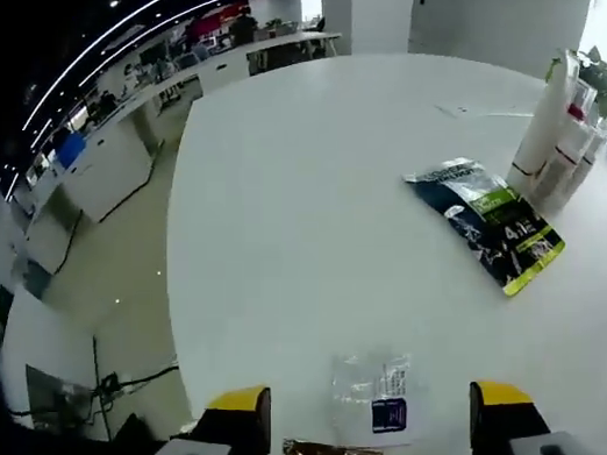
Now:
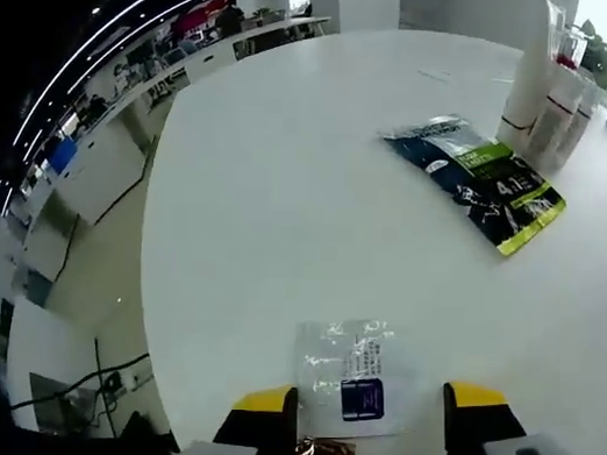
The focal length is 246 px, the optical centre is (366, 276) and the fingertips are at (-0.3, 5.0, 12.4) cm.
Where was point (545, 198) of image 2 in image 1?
[547, 239]
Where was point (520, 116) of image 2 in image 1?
[529, 163]
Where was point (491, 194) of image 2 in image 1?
[499, 239]
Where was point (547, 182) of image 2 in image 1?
[549, 224]
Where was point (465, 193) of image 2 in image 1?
[477, 237]
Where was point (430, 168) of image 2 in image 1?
[448, 213]
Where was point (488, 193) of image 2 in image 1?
[497, 238]
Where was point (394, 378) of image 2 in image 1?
[413, 395]
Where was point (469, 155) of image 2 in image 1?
[481, 200]
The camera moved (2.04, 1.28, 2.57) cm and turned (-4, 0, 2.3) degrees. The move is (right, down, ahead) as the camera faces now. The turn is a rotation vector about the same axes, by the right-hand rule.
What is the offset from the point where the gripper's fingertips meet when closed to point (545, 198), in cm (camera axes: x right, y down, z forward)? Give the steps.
Same point in image 1: (547, 239)
Lens distortion: too large to triangulate
Estimated depth ≈ 17.0 cm
Right of the camera ≈ 16.1 cm
Down from the camera ≈ -7.0 cm
Offset = (right, down, depth) - fingertips = (16.1, -7.0, 17.0) - (-0.3, 5.0, 12.4) = (16.4, -12.0, 4.6) cm
Between the fingers? no
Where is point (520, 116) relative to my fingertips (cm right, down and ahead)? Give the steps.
Same point in image 1: (529, 163)
Lens distortion: too large to triangulate
Estimated depth ≈ 16.1 cm
Right of the camera ≈ 14.5 cm
Down from the camera ≈ -15.0 cm
Offset = (right, down, depth) - fingertips = (14.5, -15.0, 16.1) - (-0.3, 5.0, 12.4) = (14.8, -20.0, 3.7) cm
Between the fingers? no
